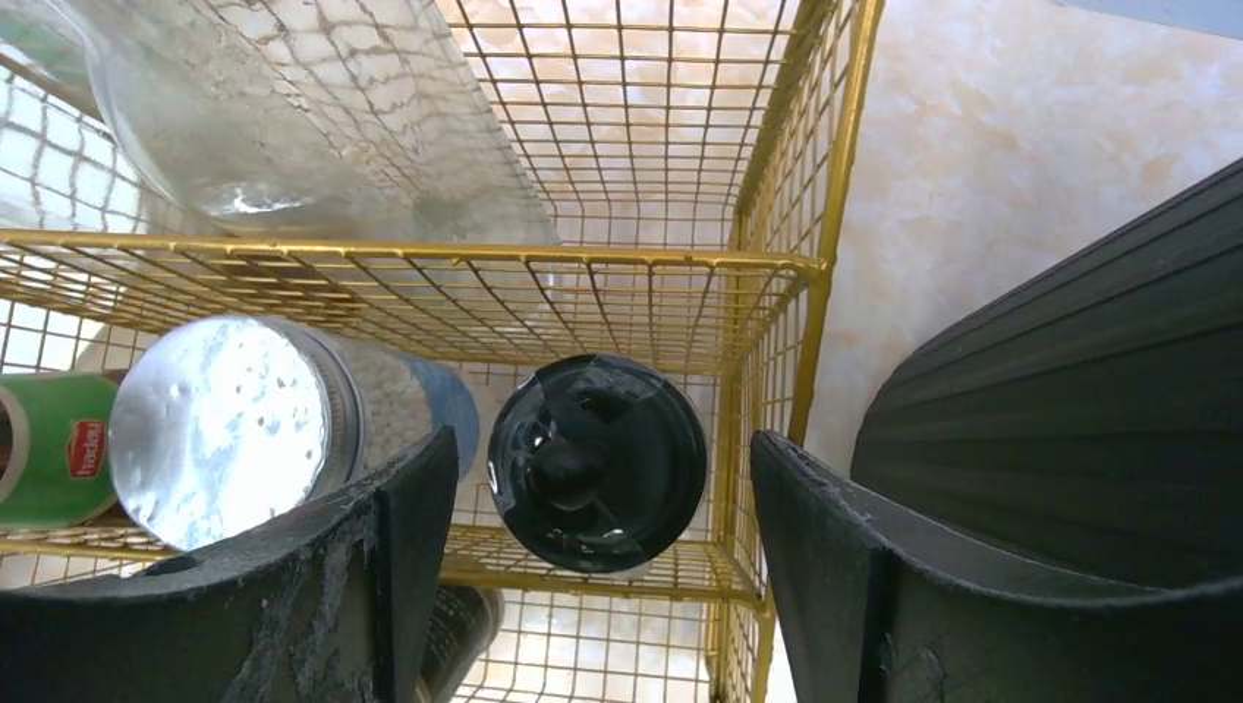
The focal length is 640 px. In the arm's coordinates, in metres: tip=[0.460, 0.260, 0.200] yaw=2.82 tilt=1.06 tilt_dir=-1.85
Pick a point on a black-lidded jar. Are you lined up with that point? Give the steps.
Black-lidded jar: at (597, 447)
Spot straight below the gripper: (613, 447)
Error right in the picture ≈ -0.004 m
Error up in the picture ≈ 0.000 m
Picture right, in the arm's axes = (cos(yaw), sin(yaw)) = (cos(2.82), sin(2.82)) = (-0.949, 0.316)
Picture up, in the arm's axes = (-sin(yaw), cos(yaw)) = (-0.316, -0.949)
Move = error right · picture right + error up · picture up = -0.004 · (-0.949, 0.316) + 0.000 · (-0.316, -0.949) = (0.004, -0.001) m
Goal = tip + move = (0.460, 0.260) + (0.004, -0.001) = (0.464, 0.259) m
Length of the move = √(0.004² + (-0.001)²) = 0.004 m
Lined up (within 0.02 m)? 0.004 < 0.02, so yes
